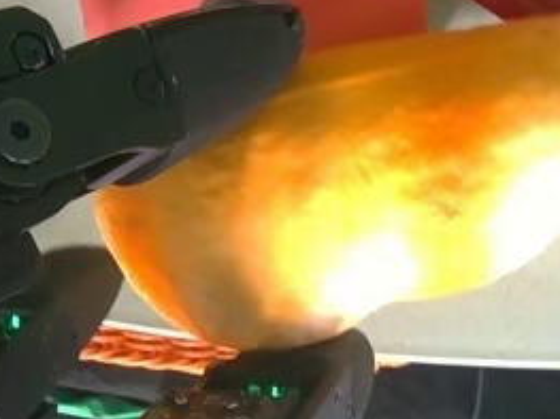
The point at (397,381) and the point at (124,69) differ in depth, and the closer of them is the point at (124,69).
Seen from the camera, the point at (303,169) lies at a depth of 11.6 centimetres.
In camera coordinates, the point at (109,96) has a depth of 9.0 centimetres.
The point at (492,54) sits 12.1 centimetres from the camera.
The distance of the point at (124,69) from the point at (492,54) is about 5.5 centimetres.
